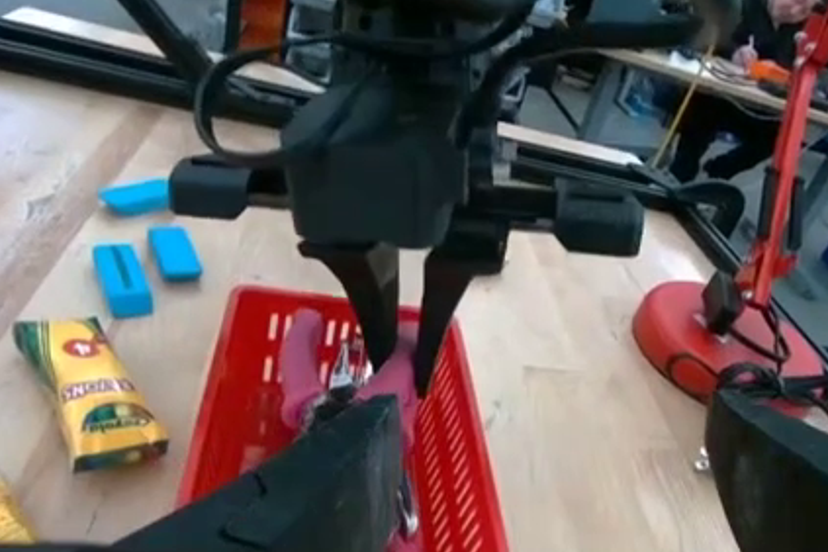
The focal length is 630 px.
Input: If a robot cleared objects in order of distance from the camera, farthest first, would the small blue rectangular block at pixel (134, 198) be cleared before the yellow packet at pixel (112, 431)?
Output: Yes.
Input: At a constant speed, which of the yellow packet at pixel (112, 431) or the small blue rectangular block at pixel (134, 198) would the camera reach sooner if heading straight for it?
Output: The yellow packet.
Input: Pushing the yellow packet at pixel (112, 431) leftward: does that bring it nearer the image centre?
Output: No.
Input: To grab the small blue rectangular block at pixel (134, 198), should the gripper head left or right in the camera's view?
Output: Left.
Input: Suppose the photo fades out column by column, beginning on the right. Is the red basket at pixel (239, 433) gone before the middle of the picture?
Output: No.
